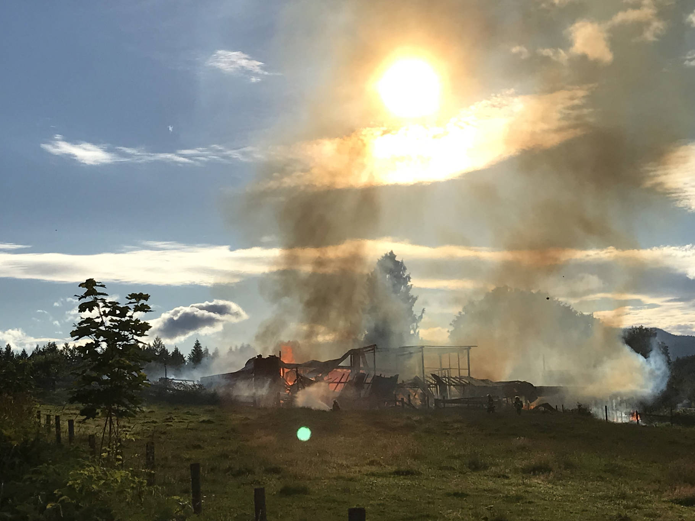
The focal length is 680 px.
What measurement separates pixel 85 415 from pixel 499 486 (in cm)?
1526

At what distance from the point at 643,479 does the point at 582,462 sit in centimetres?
386

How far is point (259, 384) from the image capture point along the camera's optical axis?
71.7 m

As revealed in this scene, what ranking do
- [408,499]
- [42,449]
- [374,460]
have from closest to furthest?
[42,449]
[408,499]
[374,460]

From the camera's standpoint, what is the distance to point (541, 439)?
40.6 meters

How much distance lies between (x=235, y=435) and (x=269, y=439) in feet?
10.4

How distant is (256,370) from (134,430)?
31820 millimetres

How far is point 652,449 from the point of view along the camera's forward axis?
37131 millimetres

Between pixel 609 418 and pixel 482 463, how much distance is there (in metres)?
50.2

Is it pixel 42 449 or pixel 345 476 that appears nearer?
pixel 42 449

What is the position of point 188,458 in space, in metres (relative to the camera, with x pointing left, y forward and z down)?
(6.91, 29.91, 8.65)

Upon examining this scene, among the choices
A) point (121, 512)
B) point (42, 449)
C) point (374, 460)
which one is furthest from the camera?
point (374, 460)

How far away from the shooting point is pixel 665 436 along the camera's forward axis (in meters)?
43.8

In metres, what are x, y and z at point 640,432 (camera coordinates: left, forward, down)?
(-19.93, 46.15, 11.68)

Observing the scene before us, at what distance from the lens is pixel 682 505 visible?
2336 cm

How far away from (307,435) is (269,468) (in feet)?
43.8

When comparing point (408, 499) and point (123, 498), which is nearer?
point (123, 498)

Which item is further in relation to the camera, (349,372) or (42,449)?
(349,372)

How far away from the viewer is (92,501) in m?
14.2

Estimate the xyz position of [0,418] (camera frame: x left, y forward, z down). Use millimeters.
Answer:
(9015, 17929, 4120)

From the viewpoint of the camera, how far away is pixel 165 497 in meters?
19.2

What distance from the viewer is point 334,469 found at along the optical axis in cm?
2857

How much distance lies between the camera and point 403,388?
73.8m
